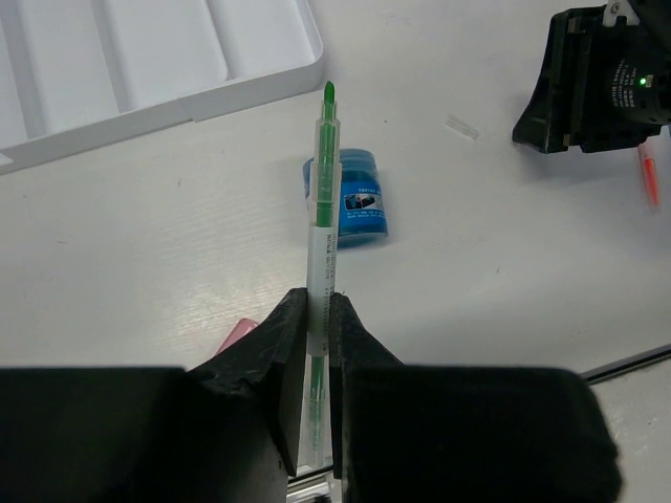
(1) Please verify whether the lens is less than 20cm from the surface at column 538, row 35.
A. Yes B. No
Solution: B
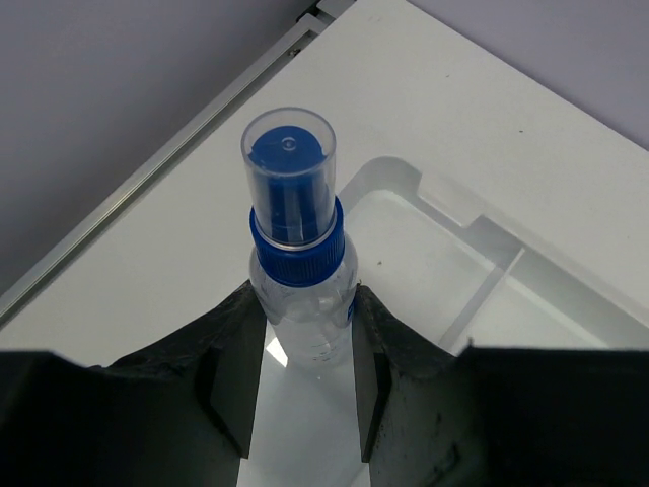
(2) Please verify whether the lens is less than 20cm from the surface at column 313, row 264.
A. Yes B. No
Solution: A
